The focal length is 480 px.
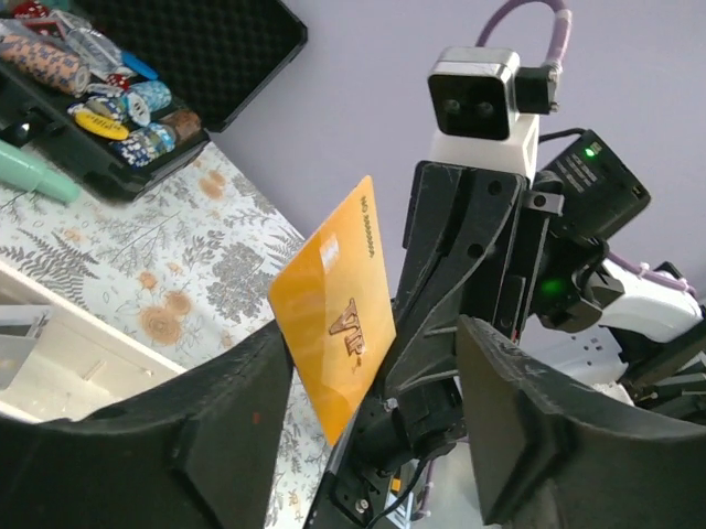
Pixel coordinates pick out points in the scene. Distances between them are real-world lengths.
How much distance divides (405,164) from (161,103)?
0.369 meters

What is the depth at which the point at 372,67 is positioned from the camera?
734mm

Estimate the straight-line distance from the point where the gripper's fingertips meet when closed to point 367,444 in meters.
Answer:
0.456

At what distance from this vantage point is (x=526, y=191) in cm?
23.4

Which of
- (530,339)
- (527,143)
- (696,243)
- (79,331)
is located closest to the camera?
(527,143)

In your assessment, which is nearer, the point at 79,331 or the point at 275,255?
the point at 79,331

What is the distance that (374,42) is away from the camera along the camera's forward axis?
719 millimetres

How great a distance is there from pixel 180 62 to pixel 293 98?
0.175 meters

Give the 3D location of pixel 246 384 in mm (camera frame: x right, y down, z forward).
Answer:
(-21, 24, 98)

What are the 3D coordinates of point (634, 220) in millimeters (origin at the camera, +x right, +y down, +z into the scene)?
(440, -68, 707)

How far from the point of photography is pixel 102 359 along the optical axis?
38.3cm

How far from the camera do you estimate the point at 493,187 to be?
22.9 cm

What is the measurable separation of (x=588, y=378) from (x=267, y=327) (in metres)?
0.487

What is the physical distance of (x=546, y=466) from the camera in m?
0.070

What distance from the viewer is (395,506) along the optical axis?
539mm

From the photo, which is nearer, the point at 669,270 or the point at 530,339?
the point at 669,270

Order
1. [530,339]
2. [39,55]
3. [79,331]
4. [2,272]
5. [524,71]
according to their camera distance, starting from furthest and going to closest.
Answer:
1. [530,339]
2. [39,55]
3. [79,331]
4. [2,272]
5. [524,71]

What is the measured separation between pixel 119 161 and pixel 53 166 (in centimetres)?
6.6

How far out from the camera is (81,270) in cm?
46.5

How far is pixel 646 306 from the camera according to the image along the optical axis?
418 mm

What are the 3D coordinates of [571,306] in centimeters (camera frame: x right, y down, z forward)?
(16.0, 3.1, 33.5)

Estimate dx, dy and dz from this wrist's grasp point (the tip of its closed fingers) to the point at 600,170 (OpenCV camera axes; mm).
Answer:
(141, -77, 126)

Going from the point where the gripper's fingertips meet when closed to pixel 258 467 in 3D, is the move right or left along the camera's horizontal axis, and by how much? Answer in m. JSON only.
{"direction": "left", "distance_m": 0.029}

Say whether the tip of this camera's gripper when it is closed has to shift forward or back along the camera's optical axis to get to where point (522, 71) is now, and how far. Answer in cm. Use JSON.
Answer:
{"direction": "forward", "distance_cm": 7.5}

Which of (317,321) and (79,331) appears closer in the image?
(317,321)

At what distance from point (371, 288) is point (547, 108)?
0.139 m

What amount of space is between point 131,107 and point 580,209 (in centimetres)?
51.4
